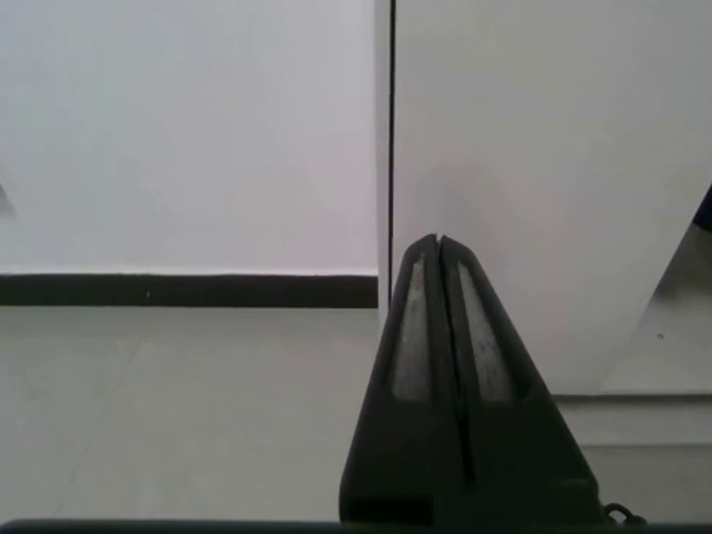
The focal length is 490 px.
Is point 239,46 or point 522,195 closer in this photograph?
point 522,195

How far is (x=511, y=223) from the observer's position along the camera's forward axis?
0.326 m

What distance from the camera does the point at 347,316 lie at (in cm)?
72.0

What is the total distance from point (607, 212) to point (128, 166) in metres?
0.524

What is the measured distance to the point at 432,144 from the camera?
0.289m

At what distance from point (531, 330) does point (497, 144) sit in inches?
7.12

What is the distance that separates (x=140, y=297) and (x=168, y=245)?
10.8cm

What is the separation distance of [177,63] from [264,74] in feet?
0.287

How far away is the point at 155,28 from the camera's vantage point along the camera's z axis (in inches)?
19.23

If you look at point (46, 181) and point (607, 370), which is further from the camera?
point (46, 181)

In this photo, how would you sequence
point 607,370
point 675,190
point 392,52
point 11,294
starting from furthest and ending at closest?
point 11,294, point 607,370, point 675,190, point 392,52

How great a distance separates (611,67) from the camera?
0.827ft

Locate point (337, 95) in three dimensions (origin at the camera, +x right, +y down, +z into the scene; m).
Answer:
(-0.018, -0.181, 0.518)

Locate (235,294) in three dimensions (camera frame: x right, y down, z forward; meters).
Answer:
(-0.171, 0.039, 0.715)

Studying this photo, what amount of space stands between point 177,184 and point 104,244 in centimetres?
15.3

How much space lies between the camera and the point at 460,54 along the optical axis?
0.830ft

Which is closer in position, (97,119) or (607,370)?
(607,370)

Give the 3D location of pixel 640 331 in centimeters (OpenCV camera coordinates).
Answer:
(32.1, 7.3, 52.1)

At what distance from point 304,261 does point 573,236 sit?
41.2cm

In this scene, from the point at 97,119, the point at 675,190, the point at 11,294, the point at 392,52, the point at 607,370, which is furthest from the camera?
the point at 11,294

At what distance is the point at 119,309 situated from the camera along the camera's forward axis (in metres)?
0.743

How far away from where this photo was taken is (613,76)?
25.5 centimetres

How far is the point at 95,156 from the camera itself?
58.6 cm
